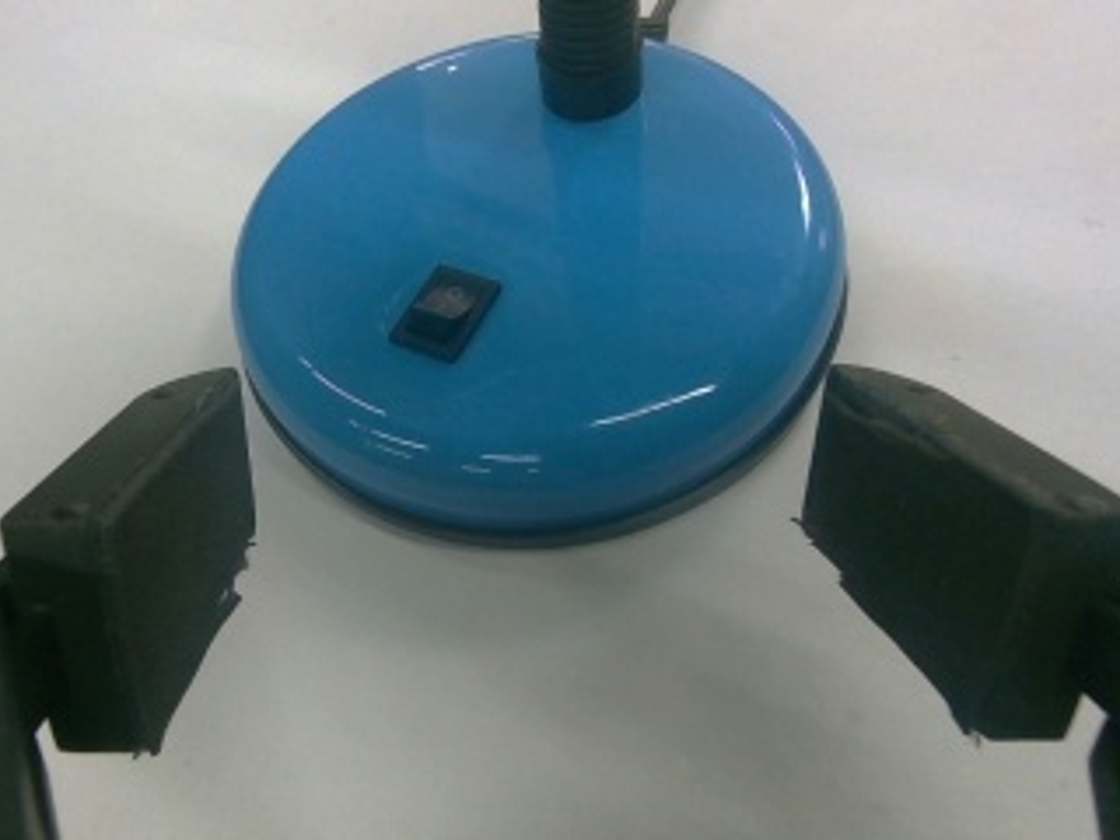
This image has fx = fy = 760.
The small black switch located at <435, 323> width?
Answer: 1.4 cm.
